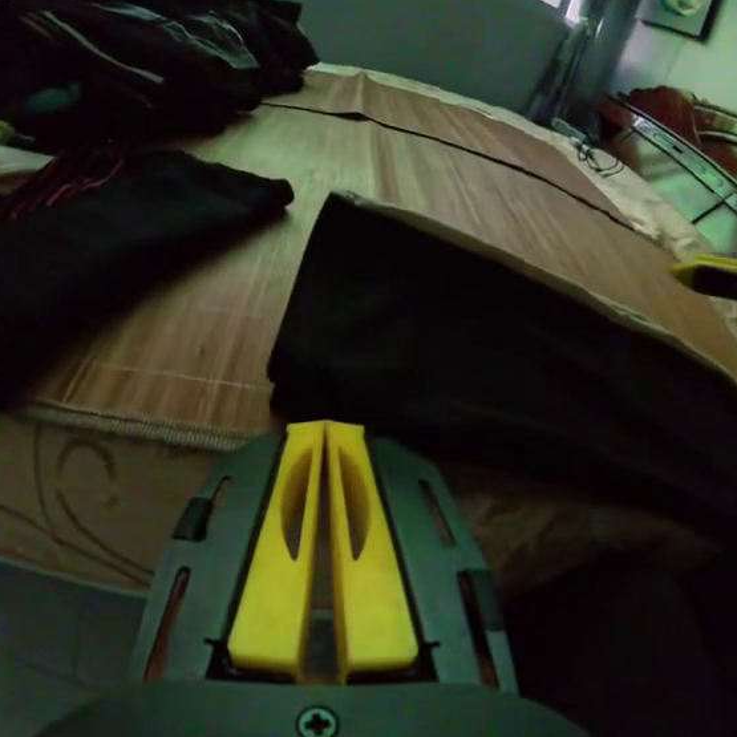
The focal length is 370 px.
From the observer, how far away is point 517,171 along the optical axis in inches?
36.51

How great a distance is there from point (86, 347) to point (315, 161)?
517mm

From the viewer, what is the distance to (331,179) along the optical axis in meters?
0.57

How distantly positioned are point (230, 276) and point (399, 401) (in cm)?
21.8

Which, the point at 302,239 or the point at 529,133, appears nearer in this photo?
the point at 302,239

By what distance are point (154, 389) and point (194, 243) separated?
6.84 inches

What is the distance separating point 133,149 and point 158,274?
0.44 m

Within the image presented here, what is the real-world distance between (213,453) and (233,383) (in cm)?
6.2

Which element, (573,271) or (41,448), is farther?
(573,271)

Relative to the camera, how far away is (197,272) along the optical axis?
349mm

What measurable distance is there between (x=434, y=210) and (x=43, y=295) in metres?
0.55

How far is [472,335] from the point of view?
37.2cm

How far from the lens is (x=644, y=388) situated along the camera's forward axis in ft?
1.38

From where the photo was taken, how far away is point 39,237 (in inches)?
11.27

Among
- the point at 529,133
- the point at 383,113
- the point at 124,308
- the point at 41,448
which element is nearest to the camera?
the point at 41,448

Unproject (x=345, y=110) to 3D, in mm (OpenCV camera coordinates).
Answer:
(-37, -684, 880)

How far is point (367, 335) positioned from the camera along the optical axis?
0.32 m

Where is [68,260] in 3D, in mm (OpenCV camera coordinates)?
(-263, -110, 265)

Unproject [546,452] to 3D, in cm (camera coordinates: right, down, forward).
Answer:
(14.6, 6.3, 28.4)

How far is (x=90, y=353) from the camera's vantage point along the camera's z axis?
25.5 cm

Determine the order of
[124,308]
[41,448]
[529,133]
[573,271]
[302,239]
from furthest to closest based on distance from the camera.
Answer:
[529,133] → [573,271] → [302,239] → [124,308] → [41,448]

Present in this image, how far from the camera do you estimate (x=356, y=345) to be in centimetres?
30.3

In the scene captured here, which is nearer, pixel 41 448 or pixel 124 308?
pixel 41 448
